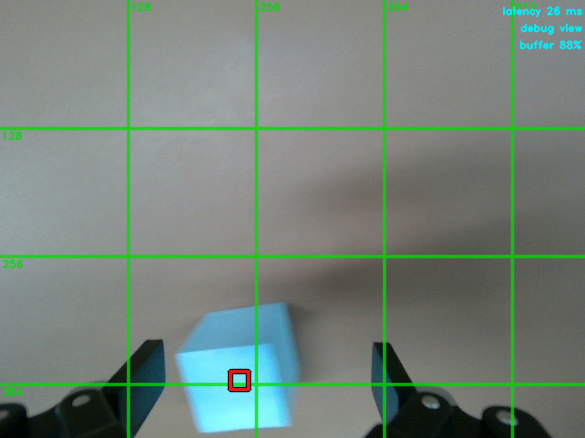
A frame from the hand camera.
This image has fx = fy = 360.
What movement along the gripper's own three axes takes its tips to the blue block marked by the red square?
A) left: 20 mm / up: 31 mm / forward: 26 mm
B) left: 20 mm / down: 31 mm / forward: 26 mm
B)
